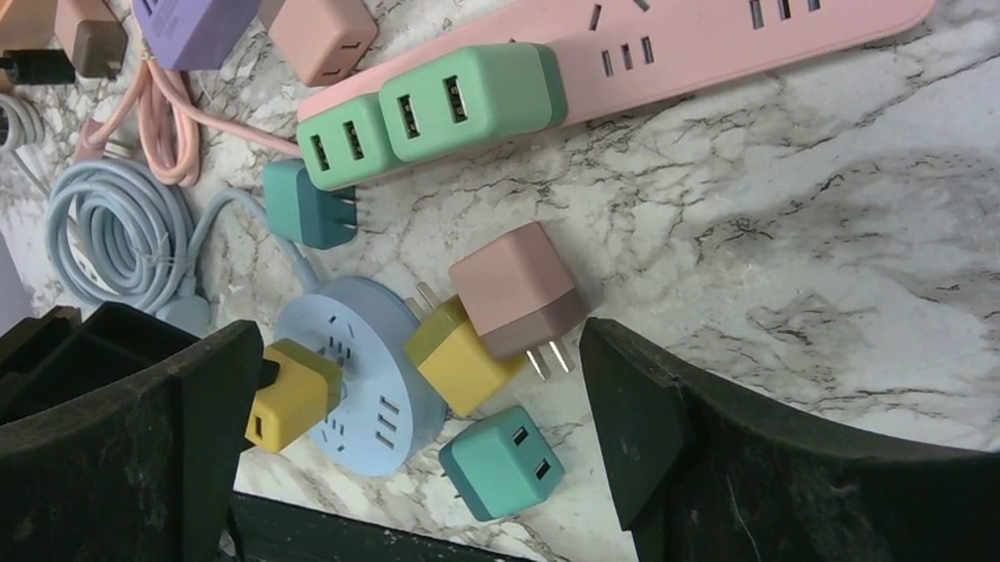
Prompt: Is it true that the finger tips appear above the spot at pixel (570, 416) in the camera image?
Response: Yes.

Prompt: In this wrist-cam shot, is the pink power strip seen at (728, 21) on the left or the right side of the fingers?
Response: My answer: right.

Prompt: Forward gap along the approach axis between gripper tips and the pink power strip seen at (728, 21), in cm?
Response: Around 6.5 cm to go.

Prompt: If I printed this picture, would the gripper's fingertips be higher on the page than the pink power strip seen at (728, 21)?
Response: No.

